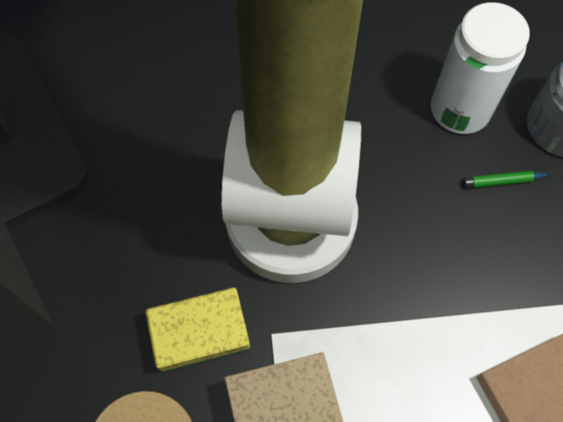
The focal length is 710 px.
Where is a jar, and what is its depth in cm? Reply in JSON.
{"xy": [479, 67], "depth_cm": 64.3}
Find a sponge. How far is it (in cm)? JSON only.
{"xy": [197, 330], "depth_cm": 64.5}
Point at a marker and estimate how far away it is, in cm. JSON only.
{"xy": [502, 178], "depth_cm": 72.1}
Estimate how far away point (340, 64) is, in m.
0.431
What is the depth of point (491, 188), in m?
0.729
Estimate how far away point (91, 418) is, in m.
0.641
